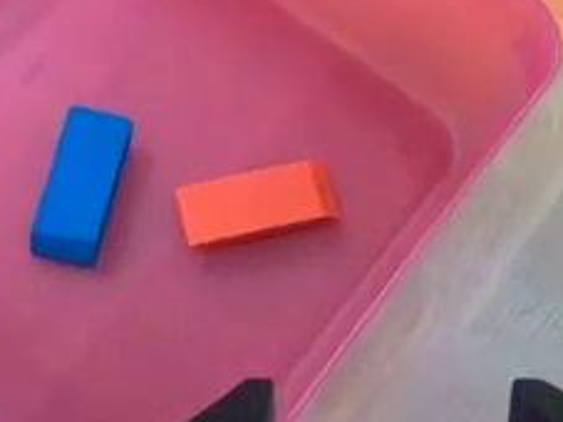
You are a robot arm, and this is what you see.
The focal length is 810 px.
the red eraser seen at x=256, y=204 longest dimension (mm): 50
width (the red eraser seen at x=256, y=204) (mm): 20
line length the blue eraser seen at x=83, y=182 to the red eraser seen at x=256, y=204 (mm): 55
